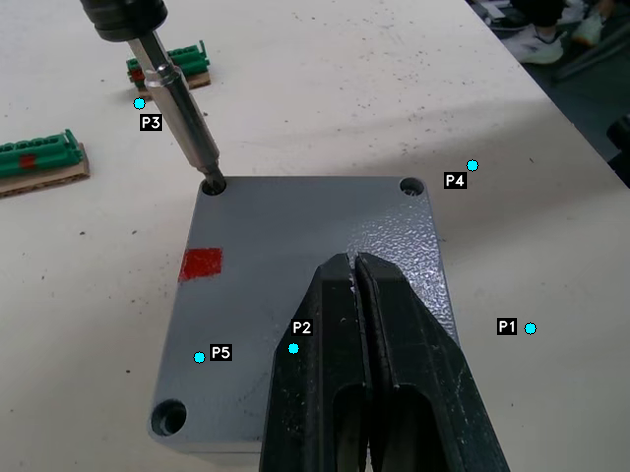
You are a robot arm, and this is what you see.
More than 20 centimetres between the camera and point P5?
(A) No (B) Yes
(A)
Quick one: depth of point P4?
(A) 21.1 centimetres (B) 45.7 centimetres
(A)
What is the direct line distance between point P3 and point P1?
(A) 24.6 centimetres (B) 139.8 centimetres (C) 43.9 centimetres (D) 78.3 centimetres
(A)
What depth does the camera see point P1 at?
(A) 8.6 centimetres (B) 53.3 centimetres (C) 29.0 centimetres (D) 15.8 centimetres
(D)
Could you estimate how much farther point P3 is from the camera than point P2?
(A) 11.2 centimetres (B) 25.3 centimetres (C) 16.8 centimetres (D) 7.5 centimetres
(C)
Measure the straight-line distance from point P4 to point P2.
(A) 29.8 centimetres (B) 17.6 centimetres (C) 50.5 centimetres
(B)
